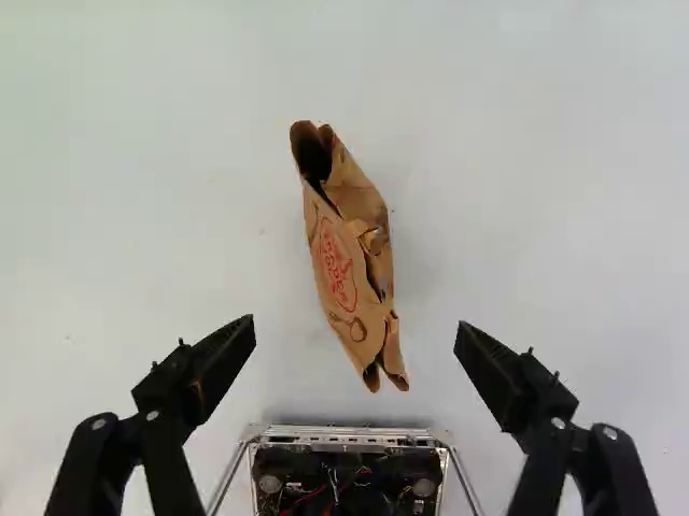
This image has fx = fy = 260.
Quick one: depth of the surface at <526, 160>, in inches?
24.7in, roughly.
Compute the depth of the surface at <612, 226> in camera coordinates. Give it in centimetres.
Roughly 65.3cm.
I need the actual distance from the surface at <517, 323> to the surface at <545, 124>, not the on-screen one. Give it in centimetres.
About 50.5cm, straight-line.
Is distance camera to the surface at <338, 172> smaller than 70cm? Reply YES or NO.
YES
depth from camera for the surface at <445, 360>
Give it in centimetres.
It's 71.9cm away.
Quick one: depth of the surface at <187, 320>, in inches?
Around 28.2in.
